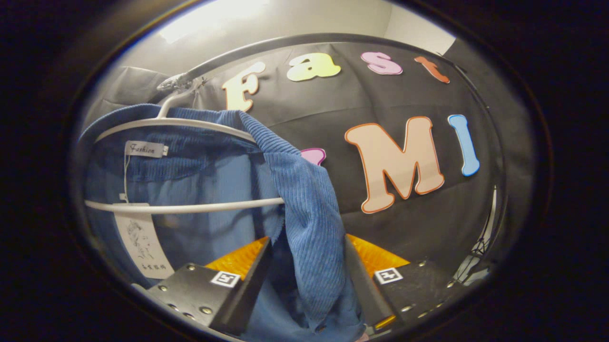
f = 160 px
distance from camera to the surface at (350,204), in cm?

46.0

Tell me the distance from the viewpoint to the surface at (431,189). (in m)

0.406

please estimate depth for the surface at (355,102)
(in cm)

46.6

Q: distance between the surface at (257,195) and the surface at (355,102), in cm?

49.9

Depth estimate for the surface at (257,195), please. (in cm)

16.0

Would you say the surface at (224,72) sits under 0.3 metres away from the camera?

no

